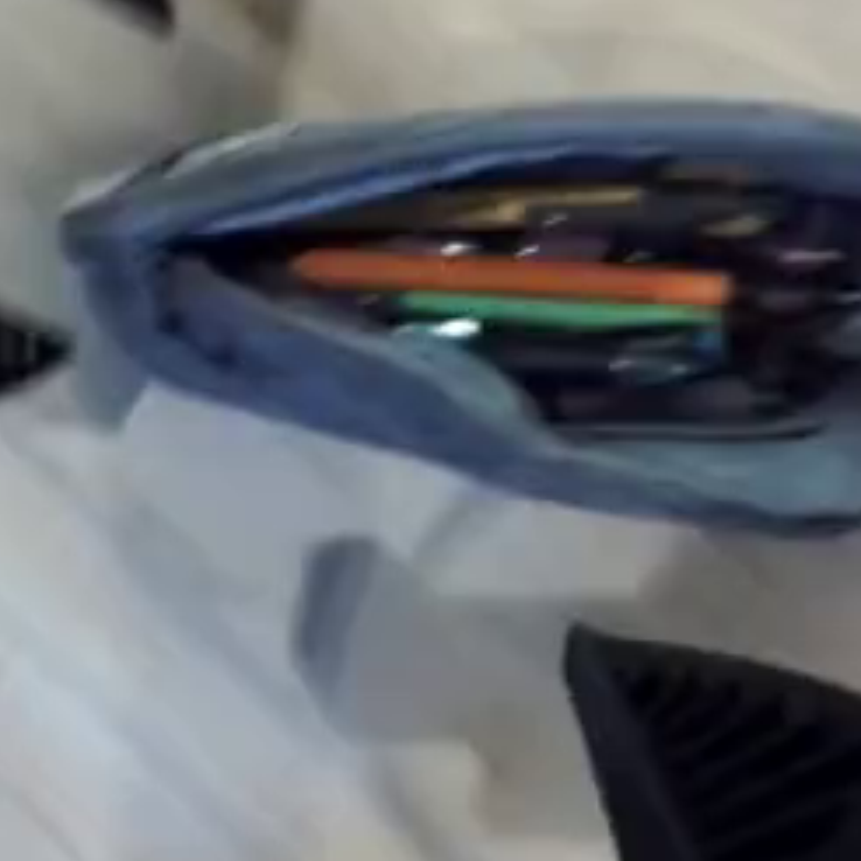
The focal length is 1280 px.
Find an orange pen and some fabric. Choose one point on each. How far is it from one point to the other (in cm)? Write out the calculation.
Orange pen: at (341, 271), depth ≈ 33.7 cm
Fabric: at (404, 397), depth ≈ 33.0 cm
Gap across the image ≈ 3.8 cm
Depth gap = 33.7 - 33.0 = 0.7 cm
Distance = √(gap across the image² + depth gap²) = √(3.8² + 0.7²) = 3.9 cm
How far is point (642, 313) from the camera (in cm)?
32.9
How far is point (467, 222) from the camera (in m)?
0.335
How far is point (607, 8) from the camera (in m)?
0.363
